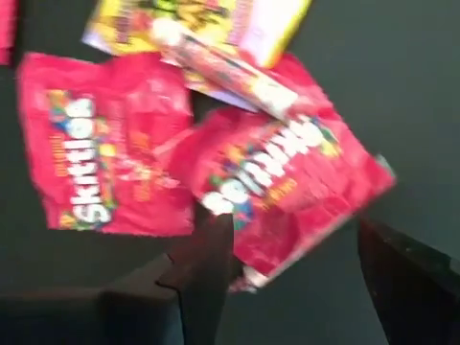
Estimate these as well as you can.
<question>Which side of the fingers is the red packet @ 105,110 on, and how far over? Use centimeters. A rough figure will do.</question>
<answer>About 8 cm left, I think.</answer>
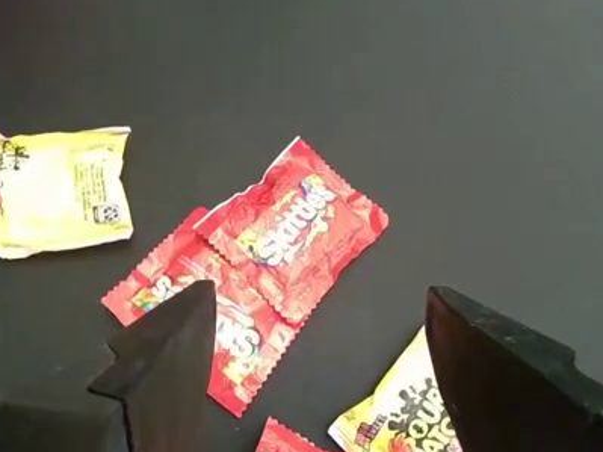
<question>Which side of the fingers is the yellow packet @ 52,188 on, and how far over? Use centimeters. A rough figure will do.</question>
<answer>About 13 cm left, I think.</answer>
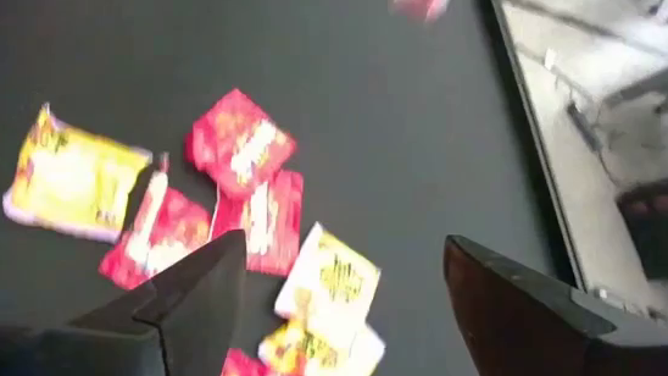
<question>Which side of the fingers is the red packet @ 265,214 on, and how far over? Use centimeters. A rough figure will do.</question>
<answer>About 5 cm left, I think.</answer>
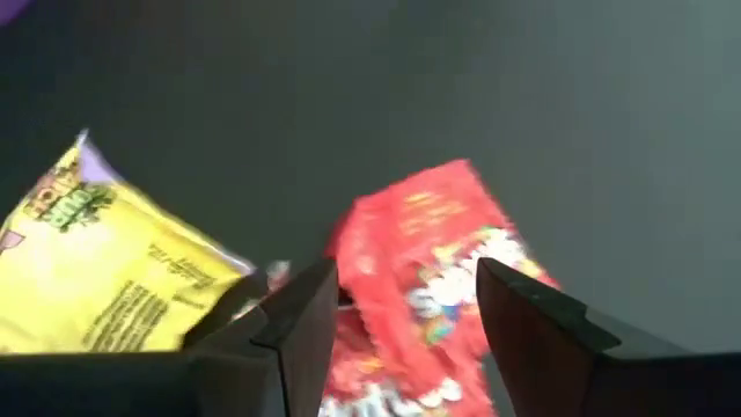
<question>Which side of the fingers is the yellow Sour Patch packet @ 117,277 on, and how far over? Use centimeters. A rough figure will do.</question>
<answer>About 9 cm left, I think.</answer>
